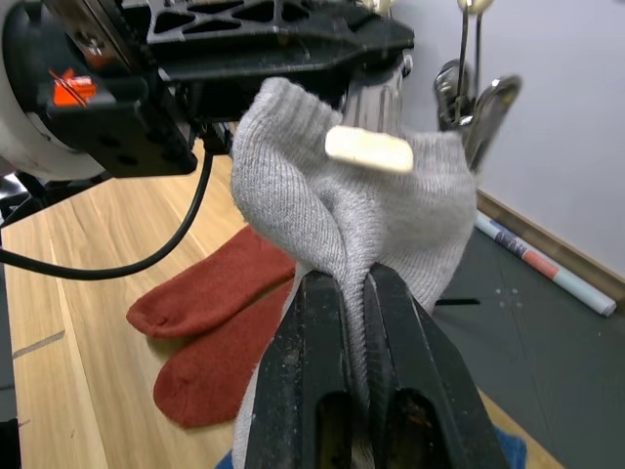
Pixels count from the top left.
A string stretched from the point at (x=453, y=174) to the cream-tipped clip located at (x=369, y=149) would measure 3.0 cm.
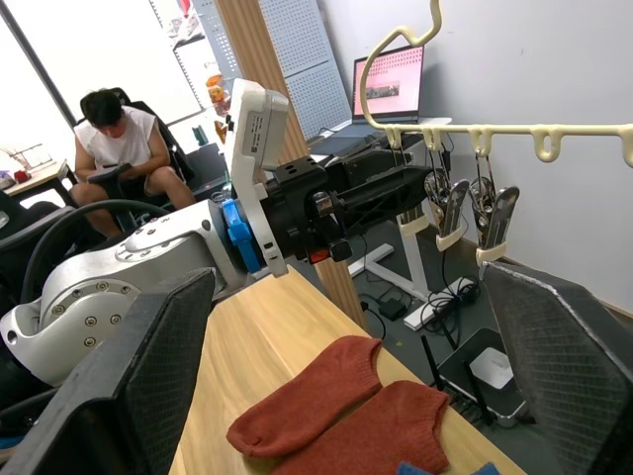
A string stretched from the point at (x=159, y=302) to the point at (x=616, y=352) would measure 8.1 cm.
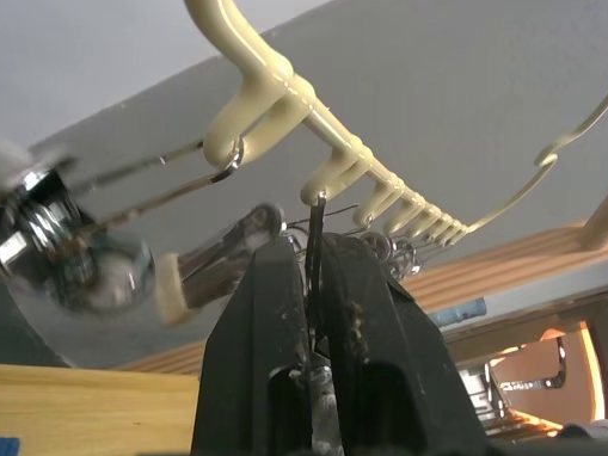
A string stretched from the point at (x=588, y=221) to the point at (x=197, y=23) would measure 43.0 cm.
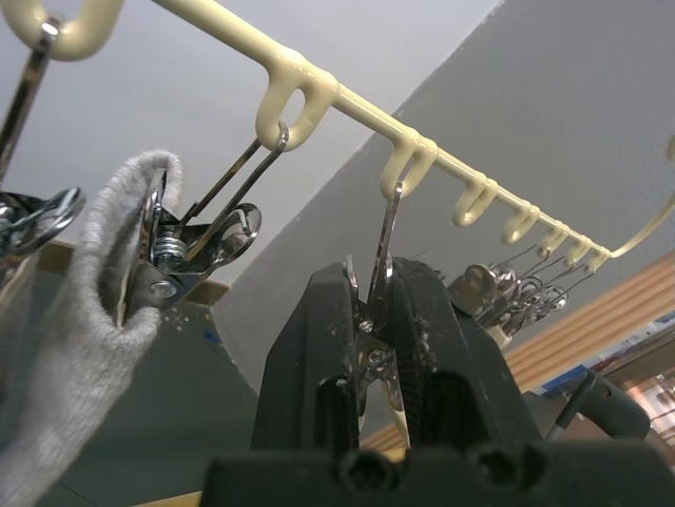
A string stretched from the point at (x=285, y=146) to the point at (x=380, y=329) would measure 5.6 cm.
